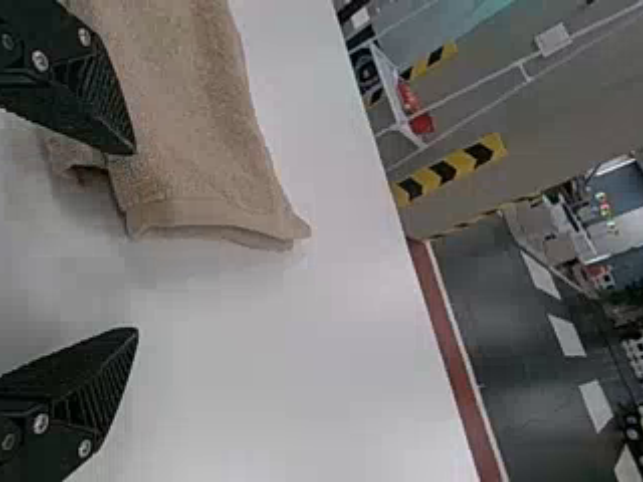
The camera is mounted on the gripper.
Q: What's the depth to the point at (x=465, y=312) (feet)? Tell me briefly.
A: Looks like 10.8 ft.
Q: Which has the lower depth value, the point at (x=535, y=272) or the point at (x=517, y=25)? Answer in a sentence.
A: The point at (x=517, y=25) is nearer.
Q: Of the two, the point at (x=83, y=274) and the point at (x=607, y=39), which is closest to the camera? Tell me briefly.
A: The point at (x=83, y=274), by the look of it.
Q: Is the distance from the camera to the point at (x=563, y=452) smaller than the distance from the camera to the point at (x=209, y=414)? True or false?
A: false
